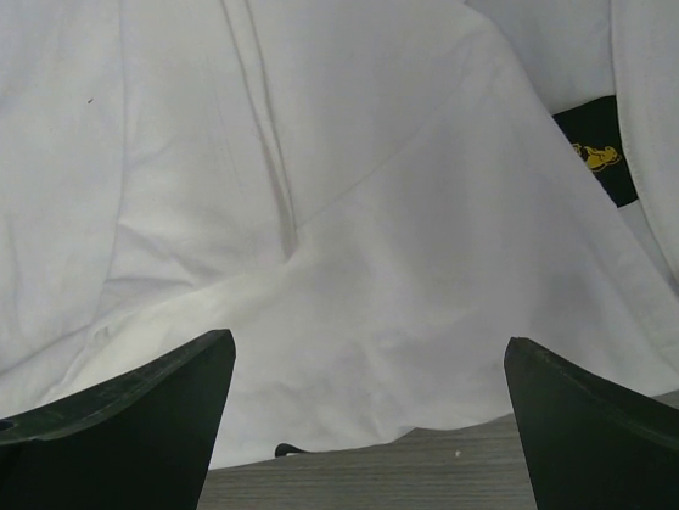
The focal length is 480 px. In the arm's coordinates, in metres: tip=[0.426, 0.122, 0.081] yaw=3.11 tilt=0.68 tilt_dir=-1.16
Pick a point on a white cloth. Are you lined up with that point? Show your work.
White cloth: pixel (342, 181)
Going straight down, the gripper lands at: (416, 295)
Gap right in the image ≈ -0.033 m
Gap up in the image ≈ 0.047 m
Image right, in the arm's axes = (cos(yaw), sin(yaw)) = (cos(3.11), sin(3.11)) = (-1.000, 0.032)
Image up, in the arm's axes = (-sin(yaw), cos(yaw)) = (-0.032, -1.000)
Move = gap right × image right + gap up × image up = -0.033 × (-1.000, 0.032) + 0.047 × (-0.032, -1.000) = (0.031, -0.048) m
New position = tip + move = (0.426, 0.122) + (0.031, -0.048) = (0.457, 0.074) m
Length of the move = √(0.031² + (-0.048)²) = 0.057 m
Lined up (within 0.02 m)? 0.057 ≥ 0.02, so no
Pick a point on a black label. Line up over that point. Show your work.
Black label: pixel (590, 125)
Going straight down, the gripper lands at: (416, 295)
Gap right in the image ≈ 0.062 m
Gap up in the image ≈ 0.069 m
Image right, in the arm's axes = (cos(yaw), sin(yaw)) = (cos(3.11), sin(3.11)) = (-1.000, 0.032)
Image up, in the arm's axes = (-sin(yaw), cos(yaw)) = (-0.032, -1.000)
Move = gap right × image right + gap up × image up = 0.062 × (-1.000, 0.032) + 0.069 × (-0.032, -1.000) = (-0.064, -0.067) m
New position = tip + move = (0.426, 0.122) + (-0.064, -0.067) = (0.362, 0.055) m
Length of the move = √((-0.064)² + (-0.067)²) = 0.093 m
Lined up before the move (within 0.02 m)? 0.093 ≥ 0.02, so no
